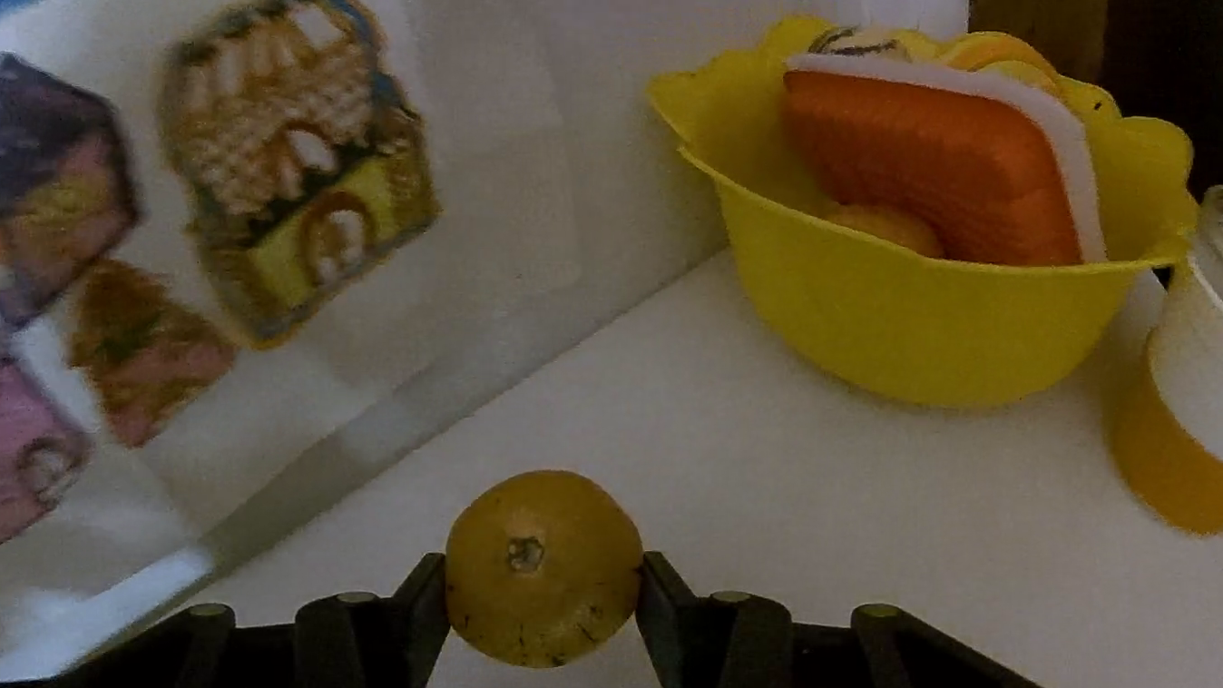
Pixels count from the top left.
the round yellow fruit located at (x=543, y=556) est. width = 4.0 centimetres
line length the yellow bowl located at (x=906, y=327) to the round yellow fruit located at (x=543, y=556) = 13.4 centimetres
